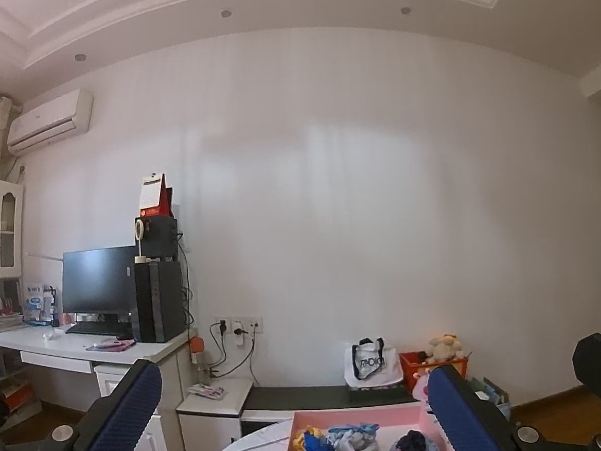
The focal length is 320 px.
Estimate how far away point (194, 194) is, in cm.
174.8
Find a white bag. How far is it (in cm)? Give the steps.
Location: (370, 362)
Opposite edges: (372, 340), (374, 387)
Size in the image = √((374 - 372)² + (387 - 340)²) = 47 px
True size ≈ 24.2 cm
Distance = focal length × true size / size in the image = 320 × 24.2 / 47 = 164.8 cm
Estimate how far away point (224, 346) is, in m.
1.76
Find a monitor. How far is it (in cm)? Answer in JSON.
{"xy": [99, 283], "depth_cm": 165.1}
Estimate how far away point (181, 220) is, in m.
1.76
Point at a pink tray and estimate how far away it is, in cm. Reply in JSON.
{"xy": [405, 418], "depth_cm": 65.2}
